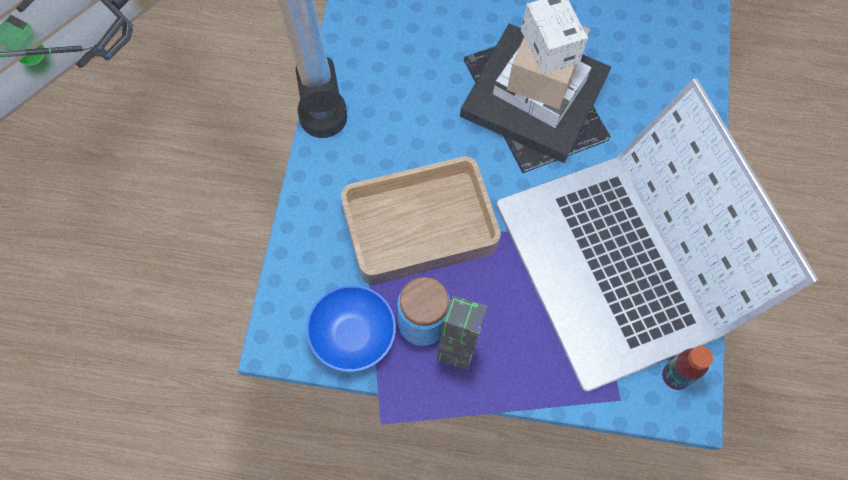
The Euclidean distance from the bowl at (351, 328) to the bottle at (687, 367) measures 0.5m.
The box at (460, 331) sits 1.1m from the camera.
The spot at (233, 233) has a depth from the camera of 2.3m.
